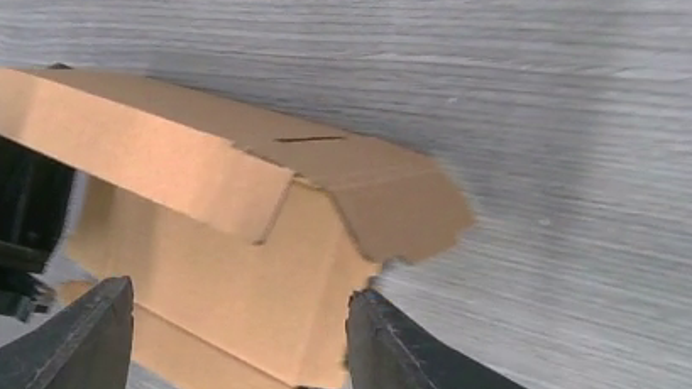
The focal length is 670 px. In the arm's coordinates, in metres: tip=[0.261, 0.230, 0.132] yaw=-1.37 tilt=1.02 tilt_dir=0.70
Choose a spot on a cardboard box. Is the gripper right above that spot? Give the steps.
Cardboard box: at (244, 217)
Going straight down, the gripper lands at: (436, 261)
Error right in the picture ≈ -0.020 m
Error up in the picture ≈ 0.017 m
Picture right, in the arm's axes = (cos(yaw), sin(yaw)) = (cos(-1.37), sin(-1.37)) = (0.199, -0.980)
Picture up, in the arm's axes = (-sin(yaw), cos(yaw)) = (0.980, 0.199)
Move = error right × picture right + error up × picture up = -0.020 × (0.199, -0.980) + 0.017 × (0.980, 0.199) = (0.013, 0.023) m
New position = tip + move = (0.261, 0.230) + (0.013, 0.023) = (0.274, 0.253) m
Length of the move = √(0.013² + 0.023²) = 0.026 m
Lined up (within 0.02 m)? 0.026 ≥ 0.02, so no
